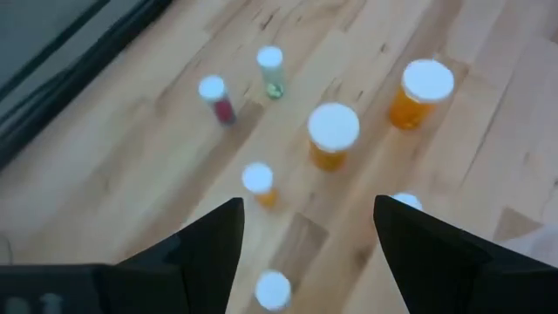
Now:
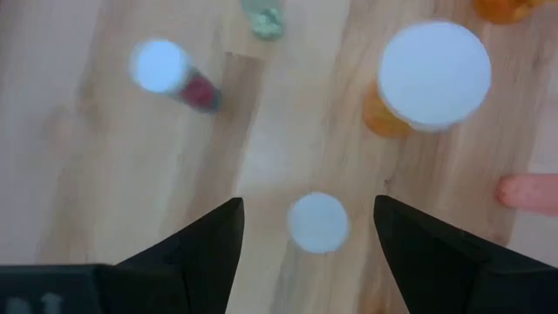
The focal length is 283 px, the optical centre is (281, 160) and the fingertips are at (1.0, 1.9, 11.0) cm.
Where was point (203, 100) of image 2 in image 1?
[225, 116]
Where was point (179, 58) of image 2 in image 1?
[223, 87]
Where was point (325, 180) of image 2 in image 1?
[278, 181]
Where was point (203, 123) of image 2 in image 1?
[220, 131]
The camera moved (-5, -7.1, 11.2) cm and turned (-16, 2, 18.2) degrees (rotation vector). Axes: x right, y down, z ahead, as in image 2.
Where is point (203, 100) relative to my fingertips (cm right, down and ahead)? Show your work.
Same point in image 1: (225, 116)
Lens distortion: small
With the camera's turn undone = (225, 116) rotated by (16, -2, -18.2) degrees = (185, 54)
Shift in y = 54 − 100 = -46 px
Pixels from centre = 54 − 160 = -106 px
Depth = (focal length × move down − pixels from centre × move ahead) ÷ shift = (283 × (-7.1) − (-106) × 11.2) ÷ (-46) = (-2009.3 − (-1187.2)) ÷ (-46) = -822.1 ÷ (-46) = 17.9 cm
Right of the camera = (x − centre x) × depth ÷ focal length = (203 − 281) × 17.9 ÷ 283 = -4.9 cm
Down from the camera = (y − centre y) × depth ÷ focal length = (100 − 160) × 17.9 ÷ 283 = -3.8 cm
From the fingertips = (right, down, depth) − fingertips = (-4.9, -3.8, 17.9) − (1.0, 1.9, 11.0) = (-5.9, -5.7, 6.9) cm
Is that point where the fingertips would close? no
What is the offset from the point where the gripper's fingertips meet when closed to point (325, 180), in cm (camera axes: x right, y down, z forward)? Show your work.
Same point in image 1: (278, 181)
Lens distortion: small
With the camera's turn undone = (278, 181) rotated by (16, -2, -18.2) degrees = (262, 104)
Shift in y = 104 − 180 = -76 px
Pixels from centre = 104 − 160 = -56 px
Depth = (focal length × move down − pixels from centre × move ahead) ÷ shift = (283 × (-7.1) − (-56) × 11.2) ÷ (-76) = (-2009.3 − (-627.2)) ÷ (-76) = -1382.1 ÷ (-76) = 18.2 cm
Right of the camera = (x − centre x) × depth ÷ focal length = (325 − 281) × 18.2 ÷ 283 = 2.8 cm
Down from the camera = (y − centre y) × depth ÷ focal length = (180 − 160) × 18.2 ÷ 283 = 1.3 cm
From the fingertips = (right, down, depth) − fingertips = (2.8, 1.3, 18.2) − (1.0, 1.9, 11.0) = (1.8, -0.6, 7.2) cm
Is that point where the fingertips would close? no
